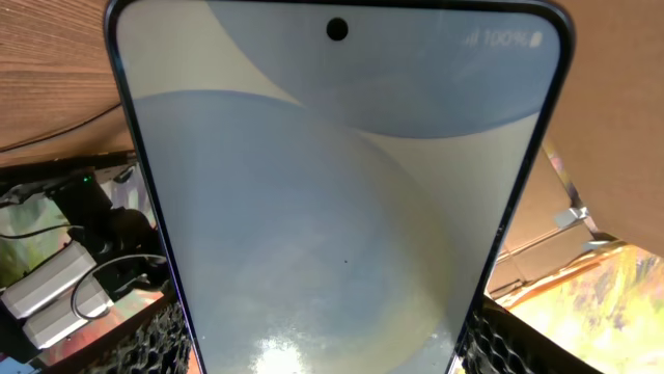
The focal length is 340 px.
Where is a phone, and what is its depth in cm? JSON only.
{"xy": [337, 118], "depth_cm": 6.2}
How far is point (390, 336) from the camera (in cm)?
8.8
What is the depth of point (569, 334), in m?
1.015
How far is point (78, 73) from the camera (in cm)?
33.8
